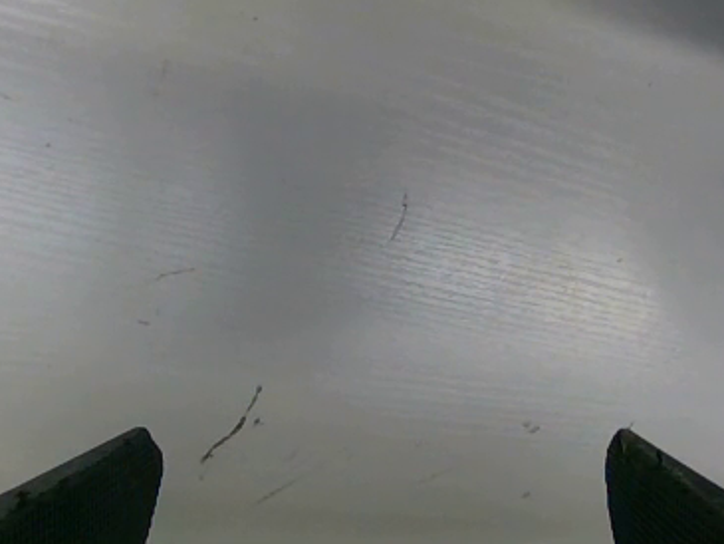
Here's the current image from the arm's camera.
Which sits in front relative to the camera, point [278, 437] or point [26, 338]?
point [26, 338]

From where this photo was taken, how far away is point [185, 56] in centimetres? Just the number.
22.7

Give the depth of point [137, 342] relative to the camera. Give it in centimetres. Just the number.
26.6

